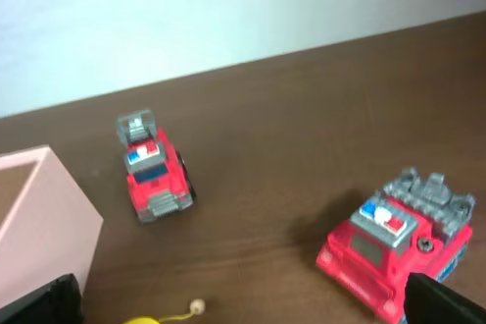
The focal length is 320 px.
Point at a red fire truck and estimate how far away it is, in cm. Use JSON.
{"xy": [404, 236], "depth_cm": 17.8}
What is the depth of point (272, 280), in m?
0.262
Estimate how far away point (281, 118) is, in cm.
43.1
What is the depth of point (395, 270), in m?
0.187
